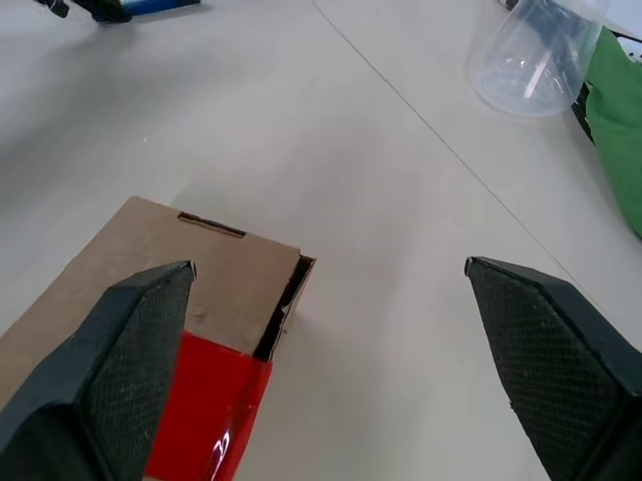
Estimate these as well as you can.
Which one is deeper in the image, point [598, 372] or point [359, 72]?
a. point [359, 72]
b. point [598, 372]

a

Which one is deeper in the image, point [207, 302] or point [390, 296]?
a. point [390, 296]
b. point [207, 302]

a

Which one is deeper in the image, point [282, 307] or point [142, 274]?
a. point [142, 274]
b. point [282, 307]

b

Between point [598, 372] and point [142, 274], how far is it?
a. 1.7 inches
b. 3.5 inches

b

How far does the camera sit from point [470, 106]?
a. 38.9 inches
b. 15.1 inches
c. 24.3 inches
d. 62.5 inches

b

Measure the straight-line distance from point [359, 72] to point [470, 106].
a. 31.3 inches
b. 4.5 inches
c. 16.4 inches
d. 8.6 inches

b

